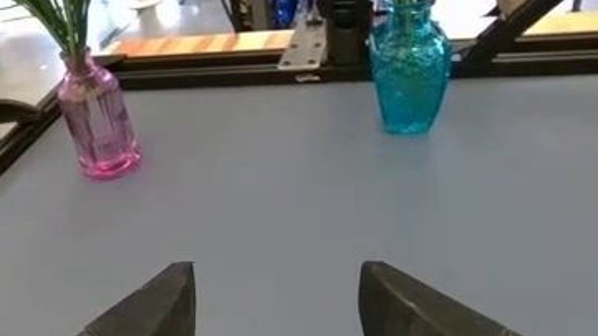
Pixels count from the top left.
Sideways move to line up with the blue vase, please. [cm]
14.8 centimeters right.
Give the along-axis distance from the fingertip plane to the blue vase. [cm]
39.5 centimeters.
